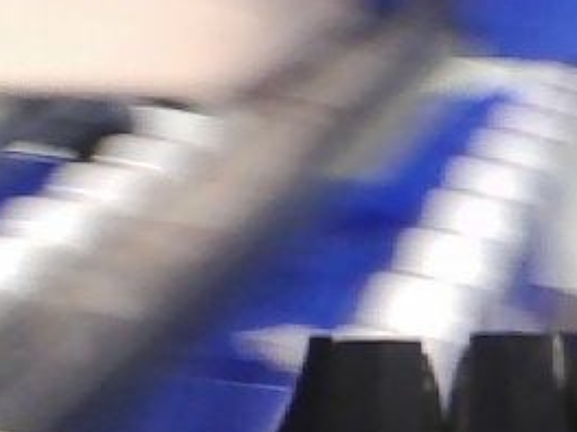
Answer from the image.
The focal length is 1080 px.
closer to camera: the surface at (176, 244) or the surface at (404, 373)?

the surface at (404, 373)

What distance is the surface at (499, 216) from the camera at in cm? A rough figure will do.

about 43 cm

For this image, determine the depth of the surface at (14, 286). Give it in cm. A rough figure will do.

about 40 cm

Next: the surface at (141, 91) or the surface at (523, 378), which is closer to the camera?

the surface at (523, 378)

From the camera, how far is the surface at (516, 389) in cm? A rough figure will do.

about 10 cm

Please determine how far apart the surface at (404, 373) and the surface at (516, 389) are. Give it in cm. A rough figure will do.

about 1 cm

